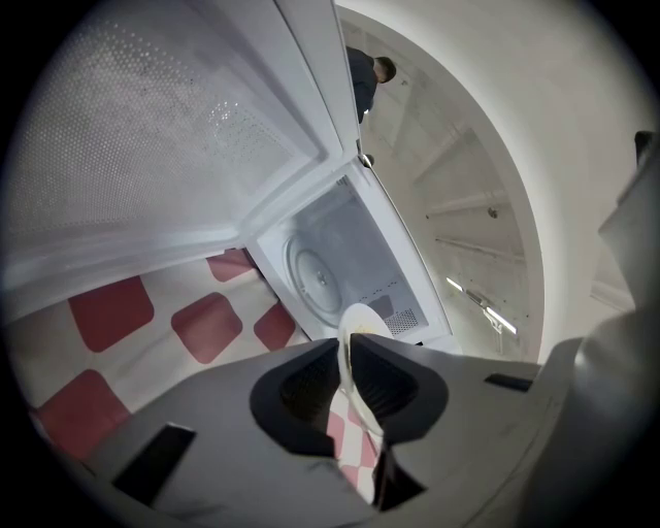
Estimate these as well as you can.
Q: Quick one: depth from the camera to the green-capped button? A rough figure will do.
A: I can't find the green-capped button in this picture.
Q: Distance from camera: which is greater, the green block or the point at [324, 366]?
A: This image doesn't seem to have a green block in it.
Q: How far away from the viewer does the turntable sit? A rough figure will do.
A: I'd estimate 39 cm.
